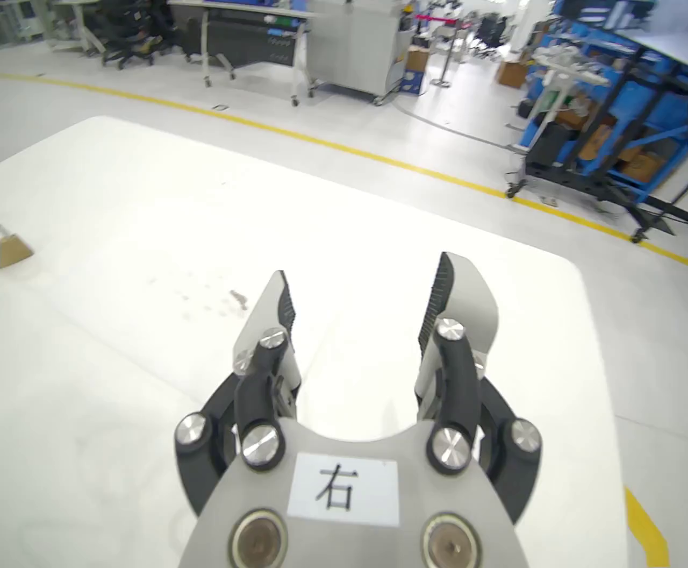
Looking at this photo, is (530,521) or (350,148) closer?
(530,521)

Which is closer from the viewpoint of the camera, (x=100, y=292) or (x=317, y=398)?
(x=317, y=398)

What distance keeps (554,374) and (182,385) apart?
35.6 cm

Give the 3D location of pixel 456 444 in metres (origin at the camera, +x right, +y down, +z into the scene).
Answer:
(0.025, 0.038, 0.055)

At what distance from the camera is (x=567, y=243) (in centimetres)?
151.3

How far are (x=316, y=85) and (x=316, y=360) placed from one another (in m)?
3.60

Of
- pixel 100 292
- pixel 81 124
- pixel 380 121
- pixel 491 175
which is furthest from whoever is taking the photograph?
pixel 380 121

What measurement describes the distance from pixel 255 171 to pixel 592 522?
561 millimetres

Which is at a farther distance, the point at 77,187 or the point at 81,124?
the point at 81,124

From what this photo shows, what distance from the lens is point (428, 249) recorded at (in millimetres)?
342

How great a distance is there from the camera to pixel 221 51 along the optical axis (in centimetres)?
262.1

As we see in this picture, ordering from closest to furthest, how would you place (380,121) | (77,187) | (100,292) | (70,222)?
(100,292) → (70,222) → (77,187) → (380,121)

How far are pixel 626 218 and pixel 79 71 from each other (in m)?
5.73

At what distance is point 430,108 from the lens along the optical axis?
9.631 feet

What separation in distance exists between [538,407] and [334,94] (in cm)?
334.2

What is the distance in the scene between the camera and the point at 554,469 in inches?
7.95

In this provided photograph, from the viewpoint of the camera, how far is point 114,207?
0.34 m

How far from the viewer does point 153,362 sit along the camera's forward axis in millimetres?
224

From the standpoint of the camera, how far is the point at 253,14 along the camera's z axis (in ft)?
7.45

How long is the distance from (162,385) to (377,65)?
3.30 metres

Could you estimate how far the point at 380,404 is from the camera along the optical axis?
0.22m

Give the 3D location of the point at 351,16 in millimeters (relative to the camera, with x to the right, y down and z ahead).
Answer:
(83, -2438, 2334)

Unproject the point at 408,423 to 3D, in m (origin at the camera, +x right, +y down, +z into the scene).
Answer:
(0.055, 0.128, 0.216)
